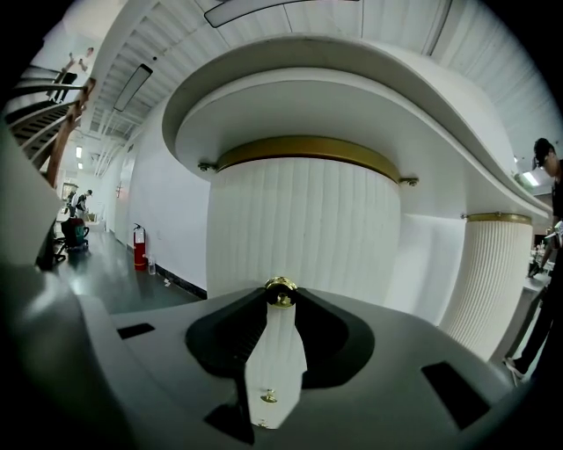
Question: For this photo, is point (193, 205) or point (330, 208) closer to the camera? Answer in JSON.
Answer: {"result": "point (330, 208)"}

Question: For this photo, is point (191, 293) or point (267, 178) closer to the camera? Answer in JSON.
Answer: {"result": "point (267, 178)"}

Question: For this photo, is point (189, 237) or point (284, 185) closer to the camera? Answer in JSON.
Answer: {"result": "point (284, 185)"}

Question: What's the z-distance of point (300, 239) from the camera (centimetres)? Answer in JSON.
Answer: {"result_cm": 13.4}

